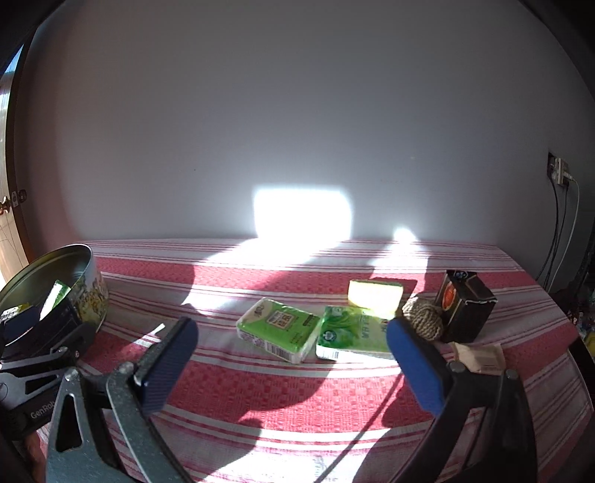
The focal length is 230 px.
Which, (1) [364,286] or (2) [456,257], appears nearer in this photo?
(1) [364,286]

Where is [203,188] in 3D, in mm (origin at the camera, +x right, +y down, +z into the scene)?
(-166, -126, 400)

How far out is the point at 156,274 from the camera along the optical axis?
0.318 meters

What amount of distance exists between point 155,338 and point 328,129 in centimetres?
38.8

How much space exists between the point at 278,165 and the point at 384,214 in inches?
8.41

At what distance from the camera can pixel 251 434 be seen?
127 mm

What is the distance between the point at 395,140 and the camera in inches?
13.00

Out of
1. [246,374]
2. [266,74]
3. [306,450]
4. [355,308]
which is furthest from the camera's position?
[266,74]

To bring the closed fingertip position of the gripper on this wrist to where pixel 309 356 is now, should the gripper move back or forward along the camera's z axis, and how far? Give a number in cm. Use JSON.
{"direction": "forward", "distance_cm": 6.7}

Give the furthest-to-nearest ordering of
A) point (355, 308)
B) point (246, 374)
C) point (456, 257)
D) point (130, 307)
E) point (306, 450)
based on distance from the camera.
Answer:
point (456, 257), point (130, 307), point (355, 308), point (246, 374), point (306, 450)

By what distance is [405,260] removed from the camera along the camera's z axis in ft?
1.146

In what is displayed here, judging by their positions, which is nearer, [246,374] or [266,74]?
[246,374]

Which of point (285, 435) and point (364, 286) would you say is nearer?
point (285, 435)

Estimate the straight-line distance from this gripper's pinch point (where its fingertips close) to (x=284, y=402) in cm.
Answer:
8.4

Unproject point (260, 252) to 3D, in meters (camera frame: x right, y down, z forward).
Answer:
(-0.051, -0.003, 0.378)

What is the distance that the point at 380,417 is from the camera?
13.4 cm

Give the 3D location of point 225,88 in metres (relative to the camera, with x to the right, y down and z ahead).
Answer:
(-0.113, -0.288, 0.306)

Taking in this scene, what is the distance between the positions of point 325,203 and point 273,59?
11.00 inches

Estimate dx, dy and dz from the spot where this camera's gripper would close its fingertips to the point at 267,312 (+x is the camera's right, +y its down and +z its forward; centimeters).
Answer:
(-2.3, 1.9, 8.3)

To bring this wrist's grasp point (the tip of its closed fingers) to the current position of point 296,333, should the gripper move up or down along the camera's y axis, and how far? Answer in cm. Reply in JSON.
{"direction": "down", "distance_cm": 3.1}

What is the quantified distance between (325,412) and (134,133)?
553 millimetres

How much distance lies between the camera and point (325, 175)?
375mm

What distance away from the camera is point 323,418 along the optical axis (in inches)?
5.49

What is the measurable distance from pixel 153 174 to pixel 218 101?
7.86 inches

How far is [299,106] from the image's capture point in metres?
0.319

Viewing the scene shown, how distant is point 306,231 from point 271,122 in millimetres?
210

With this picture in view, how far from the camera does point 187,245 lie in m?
0.411
